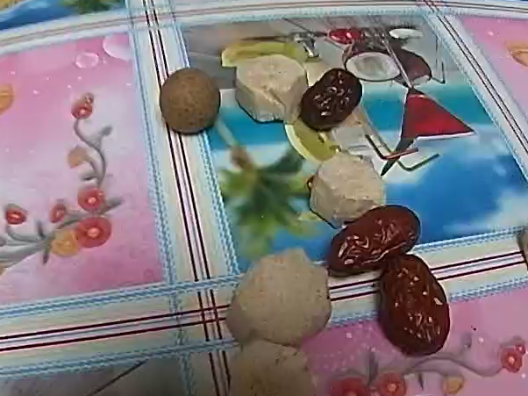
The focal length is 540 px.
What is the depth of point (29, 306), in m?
0.159
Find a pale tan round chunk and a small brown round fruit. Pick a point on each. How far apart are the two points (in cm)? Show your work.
Pale tan round chunk: at (270, 381), depth ≈ 13.1 cm
Small brown round fruit: at (188, 96), depth ≈ 18.1 cm
Gap in the image plane ≈ 8.9 cm
Depth gap = 18.1 - 13.1 = 5.0 cm
Straight-line distance = sqrt(gap in the image plane^2 + depth gap^2) = sqrt(8.9^2 + 5.0^2) = 10.2 cm
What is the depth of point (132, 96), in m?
0.205
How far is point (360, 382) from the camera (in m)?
0.143
